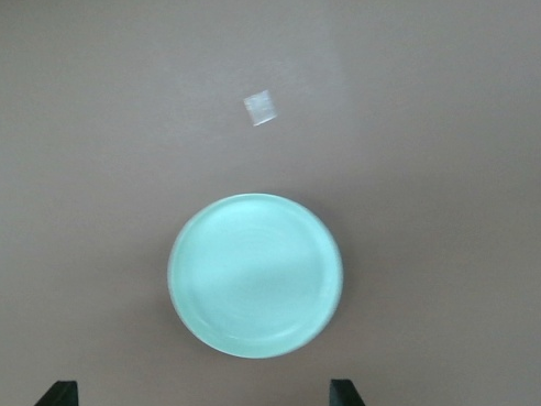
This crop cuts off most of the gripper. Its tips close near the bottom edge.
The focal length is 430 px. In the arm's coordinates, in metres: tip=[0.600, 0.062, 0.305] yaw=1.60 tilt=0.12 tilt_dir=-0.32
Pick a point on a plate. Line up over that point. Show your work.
Plate: at (255, 271)
Going straight down, the gripper lands at: (232, 230)
Offset right in the picture: about 0.025 m
Offset up in the picture: about -0.048 m
Picture right, in the arm's axes = (cos(yaw), sin(yaw)) = (cos(1.60), sin(1.60)) = (-0.029, 1.000)
Picture up, in the arm's axes = (-sin(yaw), cos(yaw)) = (-1.000, -0.029)
Move = offset right * picture right + offset up * picture up = 0.025 * (-0.029, 1.000) + (-0.048) * (-1.000, -0.029) = (0.047, 0.026) m
Goal = tip + move = (0.600, 0.062) + (0.047, 0.026) = (0.647, 0.088) m
Distance to move = sqrt(0.047^2 + 0.026^2) = 0.054 m
Lined up to begin with (within 0.02 m)? 0.054 >= 0.02, so no
